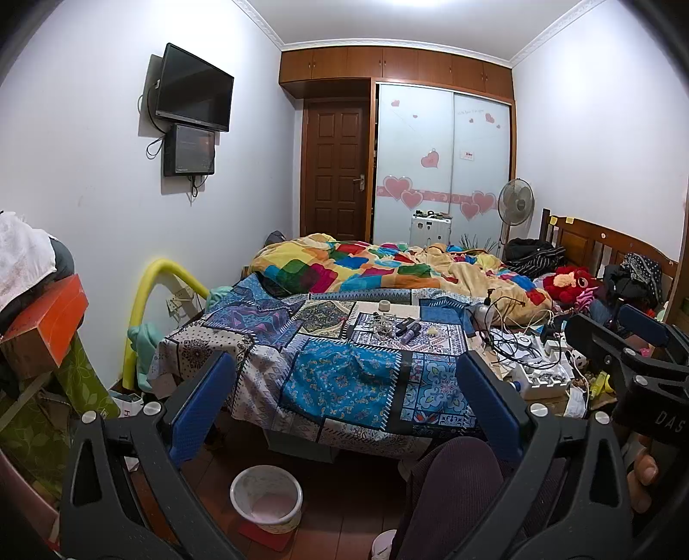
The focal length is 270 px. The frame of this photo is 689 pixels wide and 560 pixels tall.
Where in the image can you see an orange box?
[56,328]

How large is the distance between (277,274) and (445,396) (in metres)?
0.805

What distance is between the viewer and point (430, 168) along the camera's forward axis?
90.40 inches

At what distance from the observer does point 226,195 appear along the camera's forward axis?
1.707 m

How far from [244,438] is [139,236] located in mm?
1008

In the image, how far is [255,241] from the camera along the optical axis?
7.451 ft

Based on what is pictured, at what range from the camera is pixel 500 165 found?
217.7 centimetres

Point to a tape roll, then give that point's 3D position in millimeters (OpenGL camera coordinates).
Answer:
[383, 306], at (123, -91, -829)

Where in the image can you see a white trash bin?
(266, 496)

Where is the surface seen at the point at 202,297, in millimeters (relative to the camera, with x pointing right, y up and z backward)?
(-845, -117, -1402)

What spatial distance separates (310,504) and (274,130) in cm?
287.3

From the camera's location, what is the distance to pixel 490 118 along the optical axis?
2.031m

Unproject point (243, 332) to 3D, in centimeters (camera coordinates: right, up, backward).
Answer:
(-25.1, -13.4, -60.8)

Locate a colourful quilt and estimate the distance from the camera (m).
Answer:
(366,267), 1.167 m

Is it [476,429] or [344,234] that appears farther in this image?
[344,234]

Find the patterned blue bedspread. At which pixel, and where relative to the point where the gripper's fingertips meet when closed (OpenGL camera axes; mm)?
[345,379], offset (1, -198, -442)

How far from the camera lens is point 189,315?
4.564 ft

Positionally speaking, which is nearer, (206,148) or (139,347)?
(139,347)

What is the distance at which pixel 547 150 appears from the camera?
1489mm

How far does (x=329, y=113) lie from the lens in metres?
2.758

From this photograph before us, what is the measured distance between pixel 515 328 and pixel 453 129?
2.116 m

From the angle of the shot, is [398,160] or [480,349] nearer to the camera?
[480,349]

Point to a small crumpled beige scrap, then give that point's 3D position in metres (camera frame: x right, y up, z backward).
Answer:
(432, 331), at (0.242, -0.148, -0.696)
